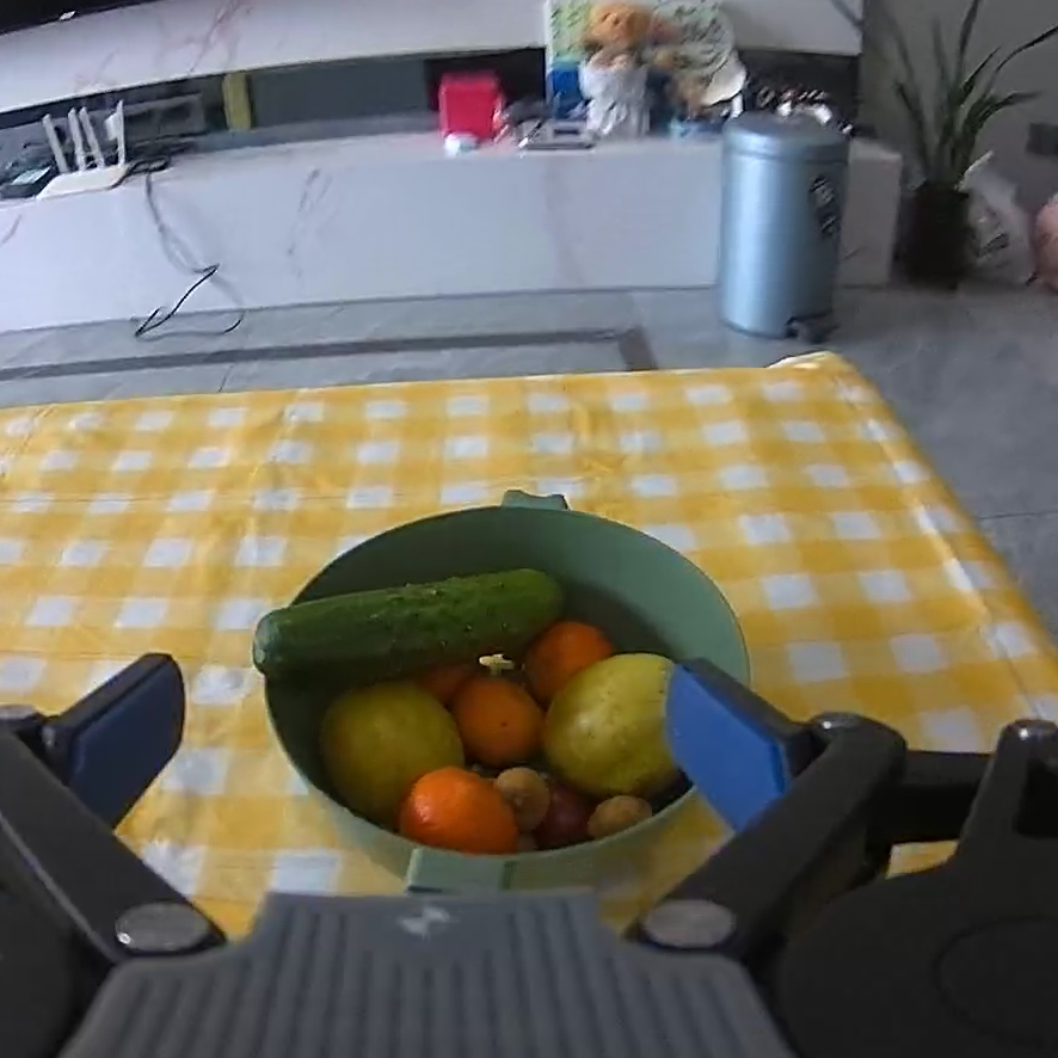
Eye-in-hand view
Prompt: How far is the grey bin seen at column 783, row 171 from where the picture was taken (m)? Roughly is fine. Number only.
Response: 1.48

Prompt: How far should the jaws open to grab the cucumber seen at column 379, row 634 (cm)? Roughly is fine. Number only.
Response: 4

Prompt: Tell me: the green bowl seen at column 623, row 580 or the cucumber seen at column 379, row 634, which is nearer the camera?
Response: cucumber

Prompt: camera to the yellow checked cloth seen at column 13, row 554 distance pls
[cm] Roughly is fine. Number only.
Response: 57

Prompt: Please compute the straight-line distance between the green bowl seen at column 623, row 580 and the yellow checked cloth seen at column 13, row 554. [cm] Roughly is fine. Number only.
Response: 40

